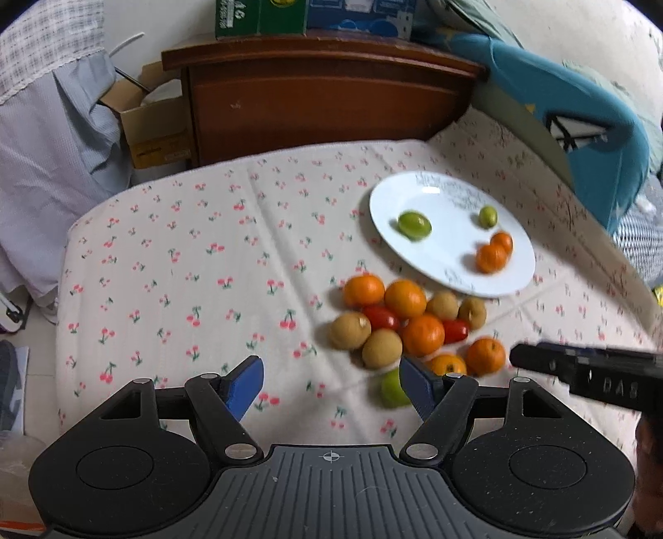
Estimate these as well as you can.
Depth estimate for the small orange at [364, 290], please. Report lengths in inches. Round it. roughly 9 in
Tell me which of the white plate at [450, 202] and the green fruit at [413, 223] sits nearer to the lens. the green fruit
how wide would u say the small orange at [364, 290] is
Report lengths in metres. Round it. roughly 0.03 m
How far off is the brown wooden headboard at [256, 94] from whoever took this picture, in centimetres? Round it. roughly 35 cm
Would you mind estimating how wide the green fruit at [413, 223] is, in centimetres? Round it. roughly 3 cm
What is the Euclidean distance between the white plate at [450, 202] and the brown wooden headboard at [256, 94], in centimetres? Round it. roughly 30 cm
